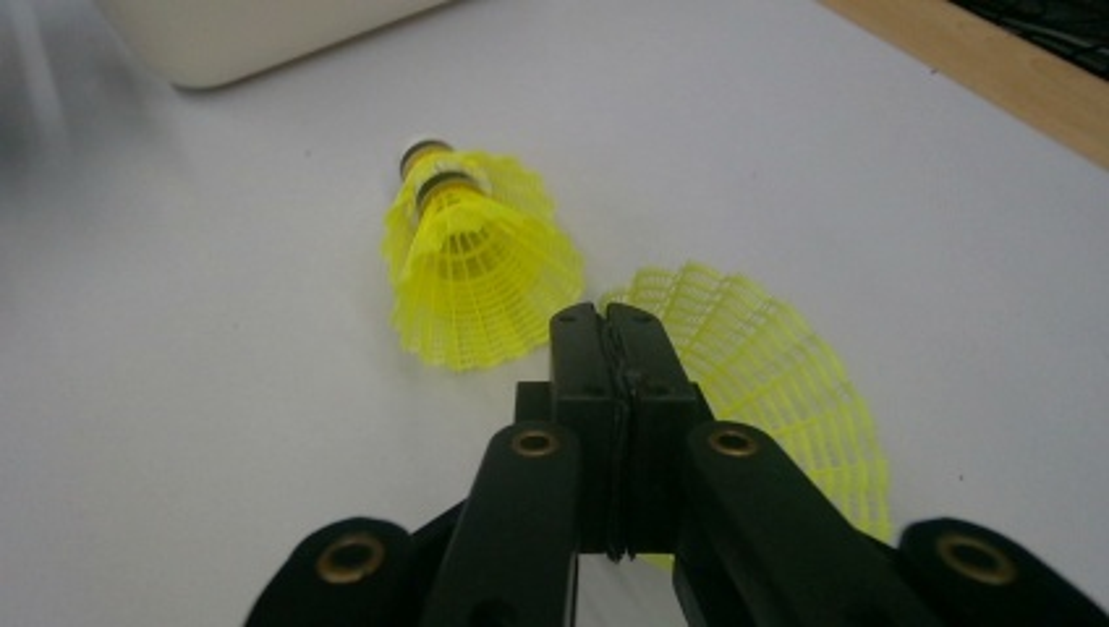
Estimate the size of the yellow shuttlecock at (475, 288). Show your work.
Actual span: about 7.6 cm
Edges: (458, 369), (505, 157)
Span in pixels = sqrt((505 - 458)^2 + (369 - 157)^2) = 217 px
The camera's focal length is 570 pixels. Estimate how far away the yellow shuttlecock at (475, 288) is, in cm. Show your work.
Depth = focal length * actual span / span in pixels = 570 * 7.6 / 217 = 20.0 cm
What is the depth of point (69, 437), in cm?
19.7
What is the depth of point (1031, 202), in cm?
24.1
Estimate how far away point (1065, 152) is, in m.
0.26
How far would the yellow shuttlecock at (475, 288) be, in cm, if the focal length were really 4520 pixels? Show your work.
Depth = focal length * actual span / span in pixels = 4520 * 7.6 / 217 = 158.3 cm
